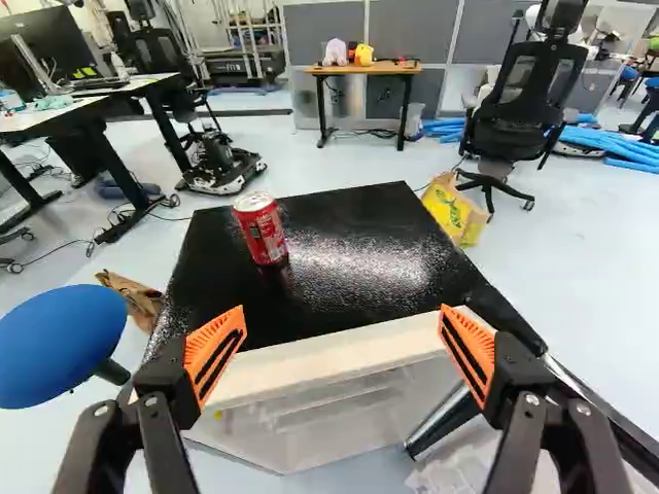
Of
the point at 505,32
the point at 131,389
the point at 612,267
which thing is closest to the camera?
the point at 131,389

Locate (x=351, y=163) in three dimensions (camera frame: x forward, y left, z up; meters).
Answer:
(2.441, -0.113, 0.942)

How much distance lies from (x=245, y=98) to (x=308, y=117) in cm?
197.9

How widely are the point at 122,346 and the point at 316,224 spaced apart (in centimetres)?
129.1

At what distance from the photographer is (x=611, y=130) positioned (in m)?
2.70

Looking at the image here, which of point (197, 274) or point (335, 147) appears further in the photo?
point (335, 147)

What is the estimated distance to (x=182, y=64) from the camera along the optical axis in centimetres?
203.7

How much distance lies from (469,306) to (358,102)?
3087 millimetres

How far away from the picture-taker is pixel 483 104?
4.990 ft

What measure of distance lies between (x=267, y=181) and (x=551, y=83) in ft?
6.65

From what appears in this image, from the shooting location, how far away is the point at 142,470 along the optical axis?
0.82 metres

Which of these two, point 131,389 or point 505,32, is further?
point 505,32

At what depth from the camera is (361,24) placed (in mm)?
2322

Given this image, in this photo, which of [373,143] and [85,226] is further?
[373,143]

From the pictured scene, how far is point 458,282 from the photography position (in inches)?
14.15

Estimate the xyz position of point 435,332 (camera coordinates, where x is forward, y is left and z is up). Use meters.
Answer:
(0.304, -0.117, -0.093)

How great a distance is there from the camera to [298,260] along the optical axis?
40.0 cm

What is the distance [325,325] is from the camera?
0.32 metres

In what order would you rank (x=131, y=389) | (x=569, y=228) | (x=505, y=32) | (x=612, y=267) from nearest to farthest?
(x=131, y=389)
(x=612, y=267)
(x=569, y=228)
(x=505, y=32)

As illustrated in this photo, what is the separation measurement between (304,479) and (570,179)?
2867 mm

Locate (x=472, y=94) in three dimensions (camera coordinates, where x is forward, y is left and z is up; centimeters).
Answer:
(268.3, -145.1, 180.6)

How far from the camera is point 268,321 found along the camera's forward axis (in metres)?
0.32

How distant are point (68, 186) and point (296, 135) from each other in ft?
7.74
